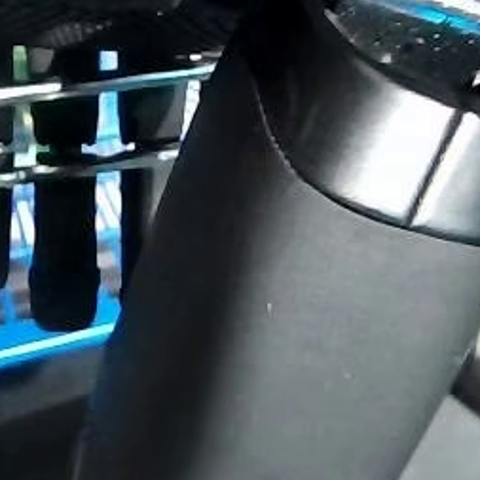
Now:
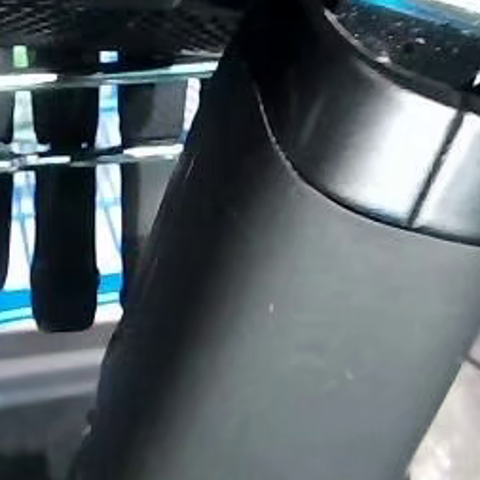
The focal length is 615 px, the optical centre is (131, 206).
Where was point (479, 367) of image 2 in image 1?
out of view
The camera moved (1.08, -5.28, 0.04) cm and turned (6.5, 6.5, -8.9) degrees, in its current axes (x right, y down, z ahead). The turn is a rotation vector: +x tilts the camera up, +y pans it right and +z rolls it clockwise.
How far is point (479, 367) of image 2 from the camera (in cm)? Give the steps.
In image 1: out of view, so can't triangulate
Depth by eye ≈ 93.7 cm
